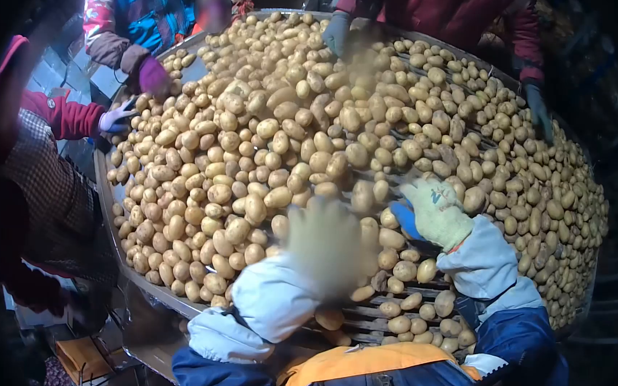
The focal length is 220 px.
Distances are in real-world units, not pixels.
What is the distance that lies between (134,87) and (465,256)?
43.55 inches

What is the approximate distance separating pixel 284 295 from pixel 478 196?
0.47m

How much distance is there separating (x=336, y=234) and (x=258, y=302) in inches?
7.67

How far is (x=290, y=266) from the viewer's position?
0.32 m

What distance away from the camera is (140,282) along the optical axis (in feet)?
1.31

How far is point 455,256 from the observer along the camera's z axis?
10.18 inches

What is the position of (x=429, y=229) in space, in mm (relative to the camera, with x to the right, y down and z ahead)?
(188, 56, 307)

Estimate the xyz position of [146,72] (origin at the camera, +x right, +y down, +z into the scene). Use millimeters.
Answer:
(-515, -384, 483)

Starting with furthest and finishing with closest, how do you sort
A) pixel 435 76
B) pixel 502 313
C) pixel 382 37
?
pixel 382 37 → pixel 435 76 → pixel 502 313

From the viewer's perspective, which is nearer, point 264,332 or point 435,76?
point 264,332

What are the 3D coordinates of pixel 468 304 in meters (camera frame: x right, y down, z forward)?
(0.260, 0.182, 0.259)

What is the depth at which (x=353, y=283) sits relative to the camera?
1.341 ft

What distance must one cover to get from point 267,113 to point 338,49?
286 mm

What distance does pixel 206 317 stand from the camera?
10.25 inches

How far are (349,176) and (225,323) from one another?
367mm

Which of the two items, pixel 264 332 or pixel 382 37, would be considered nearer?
pixel 264 332

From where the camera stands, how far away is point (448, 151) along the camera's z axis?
45.5 cm

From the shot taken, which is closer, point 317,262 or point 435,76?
point 317,262

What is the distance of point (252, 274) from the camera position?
0.997 feet

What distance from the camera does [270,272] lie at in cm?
30.1

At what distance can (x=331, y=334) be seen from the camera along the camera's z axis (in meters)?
0.38

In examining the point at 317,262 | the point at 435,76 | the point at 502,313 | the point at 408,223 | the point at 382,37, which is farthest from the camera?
the point at 382,37

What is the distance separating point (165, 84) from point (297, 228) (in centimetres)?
61.7
